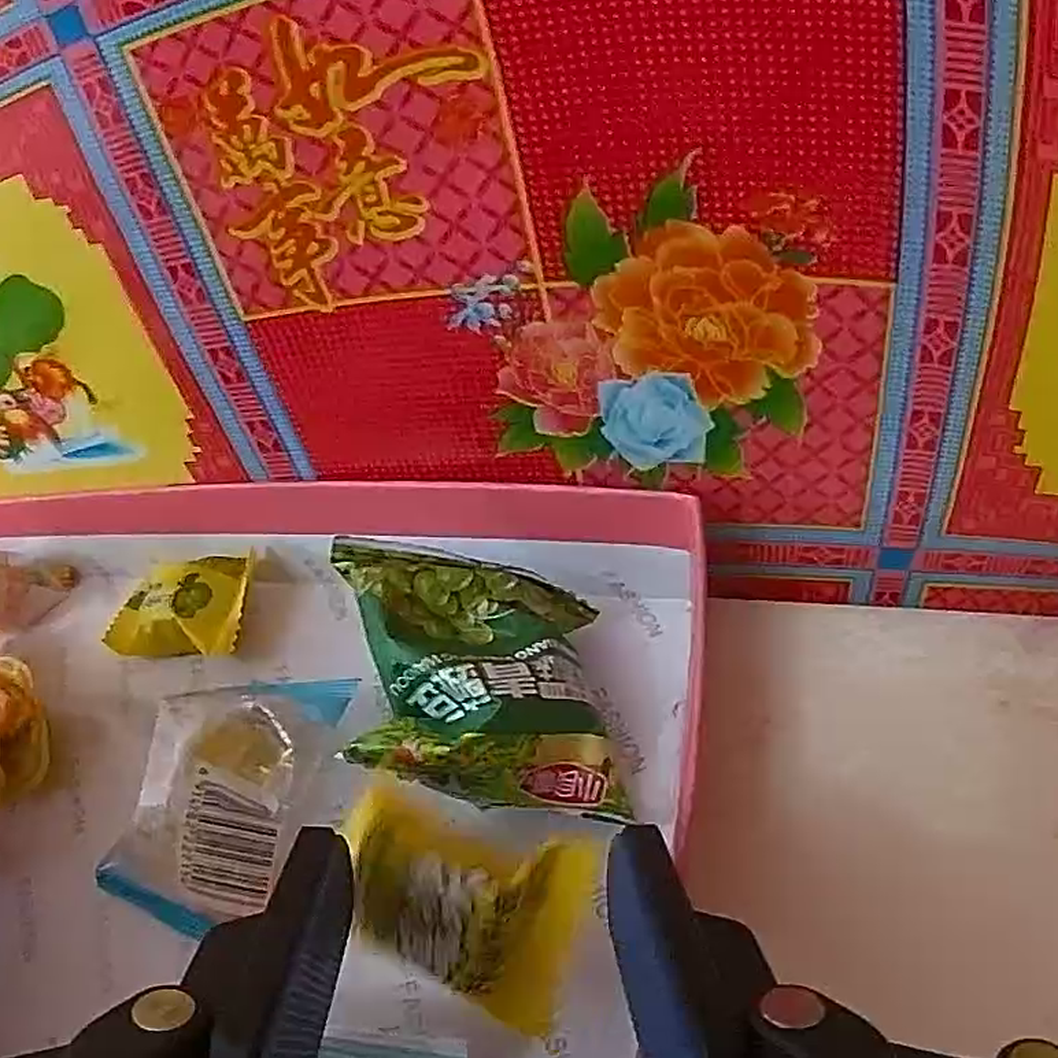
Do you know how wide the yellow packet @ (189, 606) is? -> 0.025 m
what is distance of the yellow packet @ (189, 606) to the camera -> 0.207 m
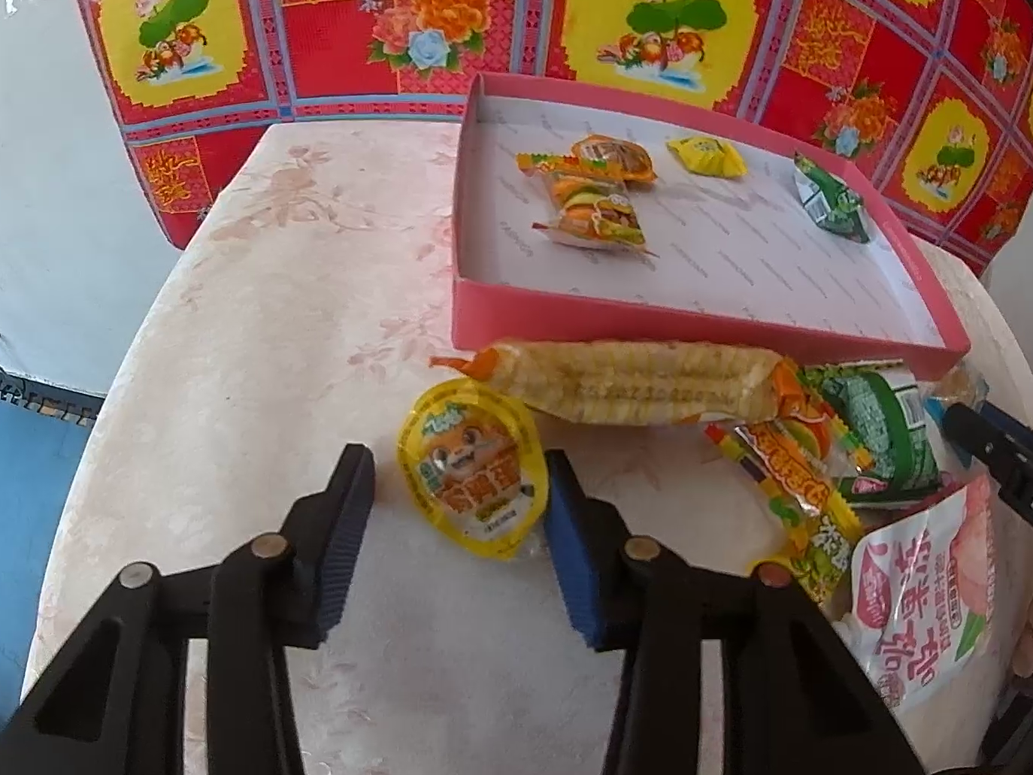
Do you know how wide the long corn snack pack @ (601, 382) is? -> 0.020 m
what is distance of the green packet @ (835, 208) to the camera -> 0.194 m
